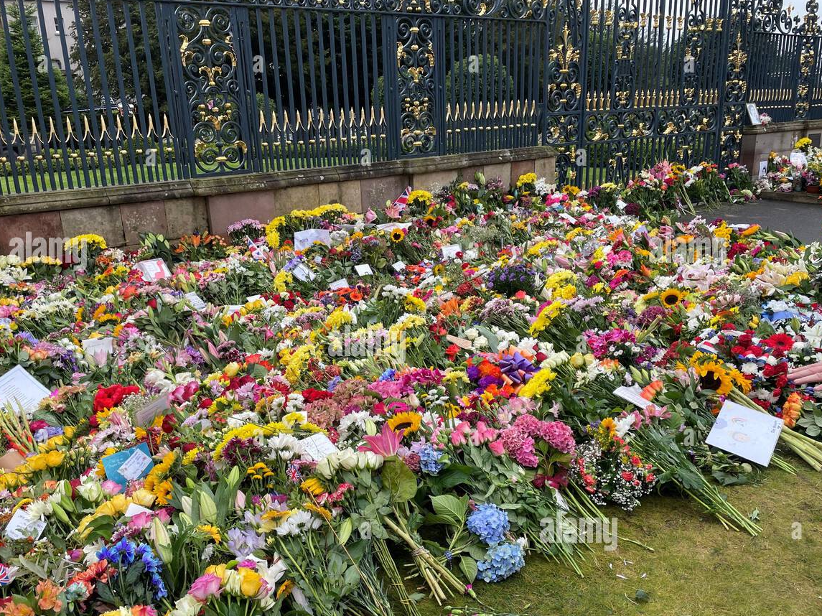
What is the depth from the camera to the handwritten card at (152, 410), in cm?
310.5
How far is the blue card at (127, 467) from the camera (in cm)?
267.8
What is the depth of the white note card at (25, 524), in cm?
231.1
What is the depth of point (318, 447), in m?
2.598
